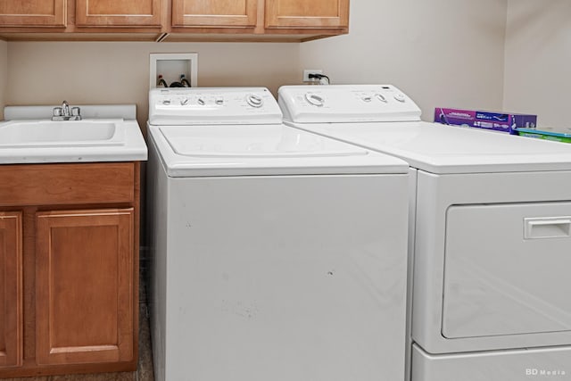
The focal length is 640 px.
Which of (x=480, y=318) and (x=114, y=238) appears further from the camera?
(x=114, y=238)

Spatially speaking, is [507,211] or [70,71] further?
[70,71]

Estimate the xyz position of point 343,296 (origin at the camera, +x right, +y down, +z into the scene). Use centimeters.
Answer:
(14, 26, 155)

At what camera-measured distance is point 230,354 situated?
1.52 m

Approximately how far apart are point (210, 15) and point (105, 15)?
0.39 metres

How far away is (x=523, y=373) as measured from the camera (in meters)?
1.64

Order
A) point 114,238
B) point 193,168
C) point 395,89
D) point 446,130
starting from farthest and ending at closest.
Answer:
point 395,89, point 446,130, point 114,238, point 193,168

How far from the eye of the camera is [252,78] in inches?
117

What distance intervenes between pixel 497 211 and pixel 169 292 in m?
0.81

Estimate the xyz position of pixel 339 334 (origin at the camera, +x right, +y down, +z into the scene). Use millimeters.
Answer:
(131, 349, 1562)

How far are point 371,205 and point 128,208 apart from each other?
808mm

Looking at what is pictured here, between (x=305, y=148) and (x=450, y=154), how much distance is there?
14.8 inches

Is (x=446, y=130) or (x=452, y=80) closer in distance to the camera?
(x=446, y=130)

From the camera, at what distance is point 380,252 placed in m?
1.54

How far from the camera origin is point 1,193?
1.85m

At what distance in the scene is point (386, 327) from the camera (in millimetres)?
1582

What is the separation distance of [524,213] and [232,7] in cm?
142

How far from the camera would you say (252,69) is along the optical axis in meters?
2.96

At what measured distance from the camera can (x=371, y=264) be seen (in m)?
1.55

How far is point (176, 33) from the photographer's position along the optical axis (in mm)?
2480

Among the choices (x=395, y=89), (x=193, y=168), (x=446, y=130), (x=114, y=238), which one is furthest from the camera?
(x=395, y=89)

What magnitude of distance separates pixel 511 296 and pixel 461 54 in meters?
1.87

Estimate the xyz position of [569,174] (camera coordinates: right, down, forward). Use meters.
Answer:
(0.71, -0.04, 1.60)
